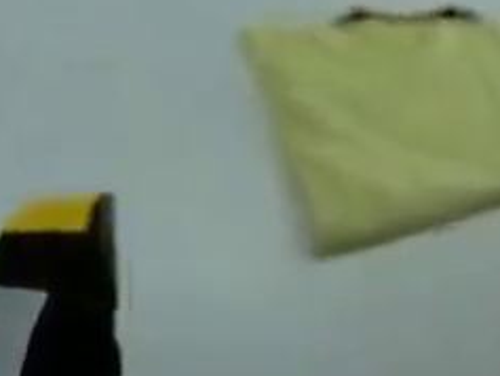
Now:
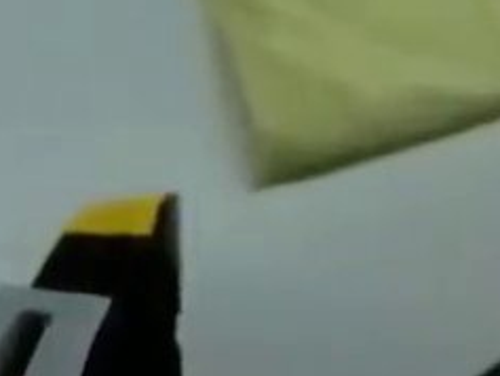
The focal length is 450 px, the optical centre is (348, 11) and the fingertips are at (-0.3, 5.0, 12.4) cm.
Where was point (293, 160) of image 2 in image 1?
[338, 239]
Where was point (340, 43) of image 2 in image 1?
[378, 150]
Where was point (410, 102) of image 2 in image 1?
[431, 196]
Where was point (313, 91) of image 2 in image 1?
[355, 192]
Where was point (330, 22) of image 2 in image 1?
[369, 131]
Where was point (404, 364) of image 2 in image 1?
out of view
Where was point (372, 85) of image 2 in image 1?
[402, 184]
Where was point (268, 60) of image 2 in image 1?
[321, 169]
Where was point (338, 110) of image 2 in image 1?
[374, 206]
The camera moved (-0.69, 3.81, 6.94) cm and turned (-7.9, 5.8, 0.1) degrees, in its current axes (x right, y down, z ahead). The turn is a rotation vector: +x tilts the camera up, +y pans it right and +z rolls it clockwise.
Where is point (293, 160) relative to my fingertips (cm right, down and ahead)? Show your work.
Match in image 1: (338, 239)
Lens distortion: too large to triangulate
Depth ≈ 19.4 cm
Right of the camera ≈ -2.5 cm
Down from the camera ≈ 6.7 cm
Offset = (right, down, depth) − fingertips = (-2.5, 6.7, 19.4) − (-0.3, 5.0, 12.4) = (-2.2, 1.7, 7.0) cm
Would the fingertips close on that exact spot? no
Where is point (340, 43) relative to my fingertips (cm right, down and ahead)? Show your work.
Match in image 1: (378, 150)
Lens distortion: too large to triangulate
Depth ≈ 25.1 cm
Right of the camera = (x − centre x) × depth / focal length = (340 − 348) × 25.1 / 450 = -0.4 cm
Down from the camera = (y − centre y) × depth / focal length = (43 − 11) × 25.1 / 450 = 1.8 cm
Offset = (right, down, depth) − fingertips = (-0.4, 1.8, 25.1) − (-0.3, 5.0, 12.4) = (-0.1, -3.2, 12.7) cm
Would the fingertips close on that exact spot? no
